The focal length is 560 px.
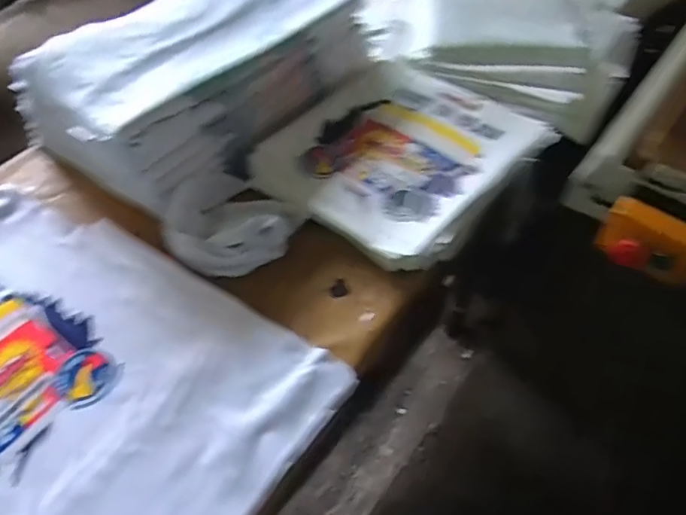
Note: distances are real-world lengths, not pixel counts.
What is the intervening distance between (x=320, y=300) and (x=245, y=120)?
1.138ft

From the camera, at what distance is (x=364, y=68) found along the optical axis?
1028mm

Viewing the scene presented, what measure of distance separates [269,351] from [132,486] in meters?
0.222

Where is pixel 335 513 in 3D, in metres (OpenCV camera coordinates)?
(-0.018, 0.599, 1.309)

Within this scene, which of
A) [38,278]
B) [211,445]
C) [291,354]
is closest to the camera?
[211,445]

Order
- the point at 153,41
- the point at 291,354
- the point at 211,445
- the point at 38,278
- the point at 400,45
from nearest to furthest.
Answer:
the point at 211,445, the point at 291,354, the point at 38,278, the point at 153,41, the point at 400,45

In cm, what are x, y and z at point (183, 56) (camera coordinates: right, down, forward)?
(-26.8, -33.6, 93.7)

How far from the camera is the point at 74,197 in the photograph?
0.932 meters

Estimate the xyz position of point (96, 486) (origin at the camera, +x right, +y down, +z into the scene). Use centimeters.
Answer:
(-27.6, 25.6, 62.8)

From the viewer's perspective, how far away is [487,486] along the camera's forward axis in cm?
119.0

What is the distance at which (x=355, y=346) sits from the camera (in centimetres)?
72.8

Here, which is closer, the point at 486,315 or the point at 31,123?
the point at 31,123

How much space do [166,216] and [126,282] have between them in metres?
0.112

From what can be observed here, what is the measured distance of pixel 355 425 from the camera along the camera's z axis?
1409 mm

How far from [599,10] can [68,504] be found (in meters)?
1.328

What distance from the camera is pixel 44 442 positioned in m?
0.662

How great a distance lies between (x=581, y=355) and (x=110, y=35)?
1166 millimetres

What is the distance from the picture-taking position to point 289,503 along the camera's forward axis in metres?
1.315

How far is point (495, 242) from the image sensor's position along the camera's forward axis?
5.060ft

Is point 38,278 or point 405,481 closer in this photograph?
point 38,278

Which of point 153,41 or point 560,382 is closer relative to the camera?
point 153,41

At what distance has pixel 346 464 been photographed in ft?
4.501

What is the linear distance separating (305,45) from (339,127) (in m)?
0.156
